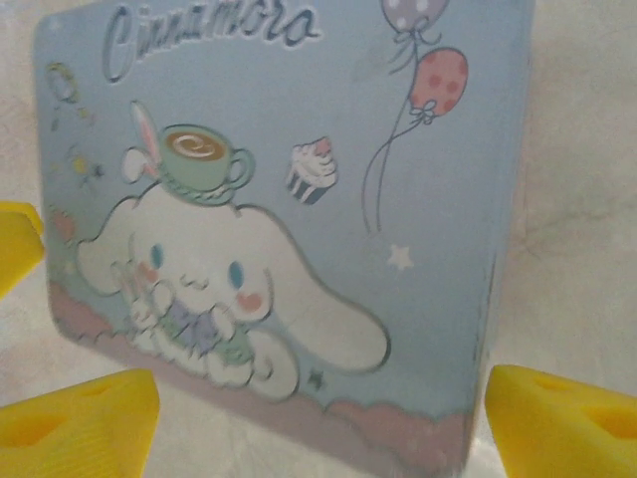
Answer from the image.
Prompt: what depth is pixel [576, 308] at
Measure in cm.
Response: Around 13.5 cm.

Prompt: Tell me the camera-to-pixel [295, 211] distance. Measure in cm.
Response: Around 10.0 cm.

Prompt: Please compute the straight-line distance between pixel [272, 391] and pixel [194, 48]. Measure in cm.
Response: Around 10.0 cm.

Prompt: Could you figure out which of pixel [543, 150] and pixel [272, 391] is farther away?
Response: Pixel [543, 150].

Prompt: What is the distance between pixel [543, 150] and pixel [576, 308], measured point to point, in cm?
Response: Around 5.6 cm.

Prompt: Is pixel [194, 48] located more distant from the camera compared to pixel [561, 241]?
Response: No.

